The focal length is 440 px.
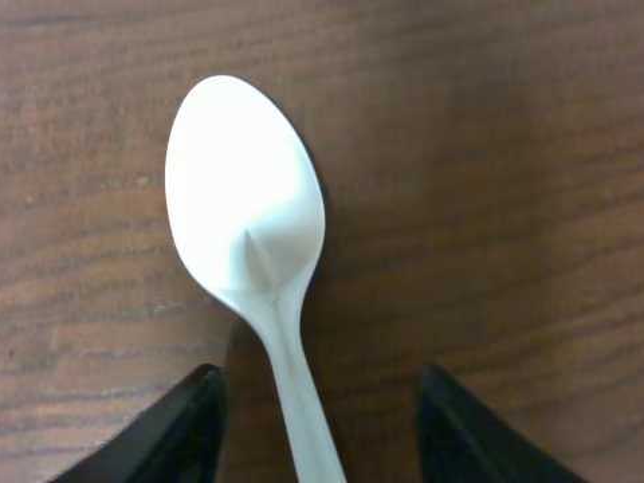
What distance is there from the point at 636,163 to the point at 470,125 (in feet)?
0.138

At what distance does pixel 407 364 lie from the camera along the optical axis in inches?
4.07

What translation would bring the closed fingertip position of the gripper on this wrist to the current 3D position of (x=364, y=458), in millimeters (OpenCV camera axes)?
(12, 16, 6)

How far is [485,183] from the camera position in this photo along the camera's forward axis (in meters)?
0.110

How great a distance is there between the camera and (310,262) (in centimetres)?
10.5

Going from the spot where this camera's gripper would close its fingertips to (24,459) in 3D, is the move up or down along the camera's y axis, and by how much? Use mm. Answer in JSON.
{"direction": "down", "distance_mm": 18}

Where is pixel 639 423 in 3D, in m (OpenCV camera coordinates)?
(0.073, 0.042, 0.101)

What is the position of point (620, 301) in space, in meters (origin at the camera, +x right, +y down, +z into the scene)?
(0.071, 0.014, 0.105)

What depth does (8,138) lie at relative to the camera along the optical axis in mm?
114

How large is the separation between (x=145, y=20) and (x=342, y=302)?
0.309 feet

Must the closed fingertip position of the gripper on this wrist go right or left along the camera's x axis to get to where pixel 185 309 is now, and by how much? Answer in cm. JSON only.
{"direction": "left", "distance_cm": 3.1}

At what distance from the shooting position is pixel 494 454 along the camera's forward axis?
6.0 centimetres

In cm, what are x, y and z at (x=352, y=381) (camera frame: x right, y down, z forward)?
(0.7, 3.3, 10.3)

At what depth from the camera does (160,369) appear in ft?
0.342

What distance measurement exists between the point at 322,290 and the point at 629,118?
9.0 cm

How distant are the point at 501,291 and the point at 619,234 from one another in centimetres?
3.3

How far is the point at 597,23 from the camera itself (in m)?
0.116

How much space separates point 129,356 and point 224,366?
0.024m

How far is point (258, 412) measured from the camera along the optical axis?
10.3cm

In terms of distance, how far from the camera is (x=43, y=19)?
4.69 inches

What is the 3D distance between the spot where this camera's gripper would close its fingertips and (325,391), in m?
0.009

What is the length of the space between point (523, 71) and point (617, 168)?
34 mm
